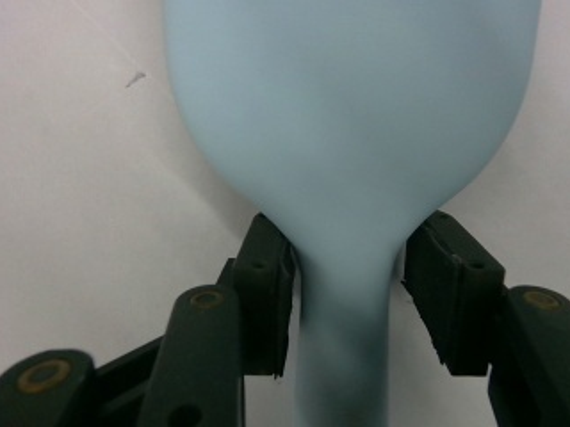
> What's the distance to the spot at (57, 91) from the camera position? Answer in millimeters. Number only.
108
> What depth would a depth sensor at the camera report for the spot at (61, 187)? Answer in millimeters. Number only.
112
> If I'm looking through this camera, how far away is the spot at (314, 278)? Answer in millimeters. Number only.
74
> Say the depth of the spot at (157, 45). Answer in millimeters. Number only.
105
> From where this photo was taken, how far away is the spot at (132, 29)? Answer in millimeters. Number only.
105
